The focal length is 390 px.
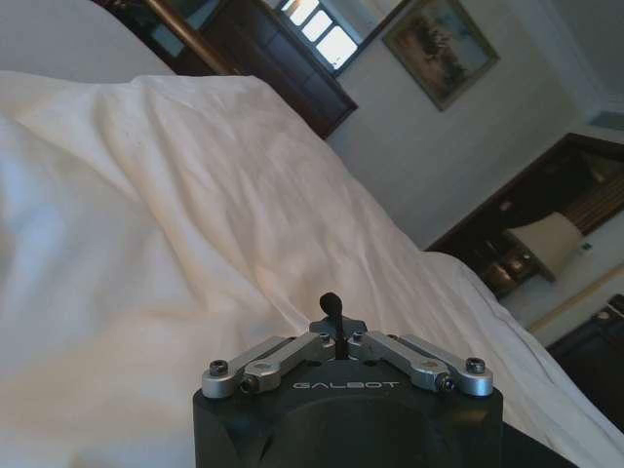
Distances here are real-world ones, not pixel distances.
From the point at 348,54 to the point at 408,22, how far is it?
1.716 ft

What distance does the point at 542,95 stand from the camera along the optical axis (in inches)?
130.37

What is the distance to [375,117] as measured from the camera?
3.343 meters

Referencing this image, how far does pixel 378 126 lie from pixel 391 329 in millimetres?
3151

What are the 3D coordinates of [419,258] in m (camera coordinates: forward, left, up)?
(1.272, -0.350, -0.063)

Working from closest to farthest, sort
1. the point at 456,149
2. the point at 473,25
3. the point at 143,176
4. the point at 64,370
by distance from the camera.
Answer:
the point at 64,370 → the point at 143,176 → the point at 473,25 → the point at 456,149

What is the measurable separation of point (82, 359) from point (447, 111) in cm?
361.2

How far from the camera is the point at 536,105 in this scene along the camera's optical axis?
3.347 metres

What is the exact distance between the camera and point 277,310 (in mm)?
285

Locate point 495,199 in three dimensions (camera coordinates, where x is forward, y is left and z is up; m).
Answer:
(3.538, -1.680, 0.375)

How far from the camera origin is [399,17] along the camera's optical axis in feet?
9.938

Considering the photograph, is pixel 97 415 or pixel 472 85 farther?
pixel 472 85

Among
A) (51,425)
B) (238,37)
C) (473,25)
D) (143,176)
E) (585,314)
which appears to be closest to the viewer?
(51,425)

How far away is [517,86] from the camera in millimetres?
3274

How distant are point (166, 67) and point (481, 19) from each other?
2.831 meters

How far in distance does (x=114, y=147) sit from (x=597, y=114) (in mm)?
4138

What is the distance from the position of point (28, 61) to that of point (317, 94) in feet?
7.765

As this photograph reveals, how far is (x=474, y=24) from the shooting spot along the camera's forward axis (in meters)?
3.070

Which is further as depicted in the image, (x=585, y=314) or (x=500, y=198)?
(x=500, y=198)

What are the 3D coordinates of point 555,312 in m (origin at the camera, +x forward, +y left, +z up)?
(2.325, -1.469, -0.441)

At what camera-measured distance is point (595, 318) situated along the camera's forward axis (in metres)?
2.055

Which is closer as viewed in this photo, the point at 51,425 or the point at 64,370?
the point at 51,425

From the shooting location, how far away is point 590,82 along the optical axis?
10.758 ft
